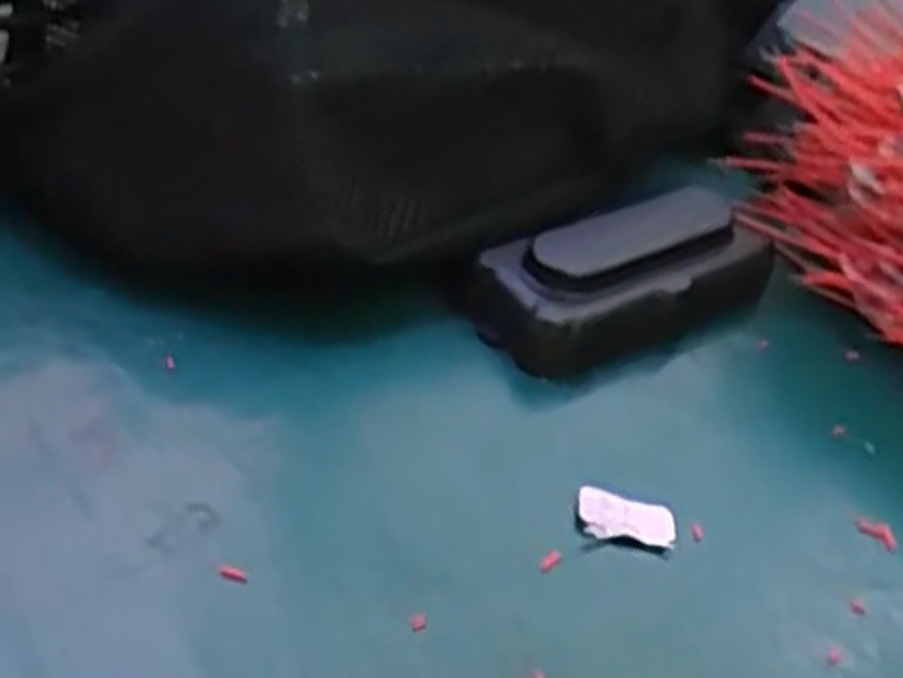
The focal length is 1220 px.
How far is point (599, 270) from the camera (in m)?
0.38
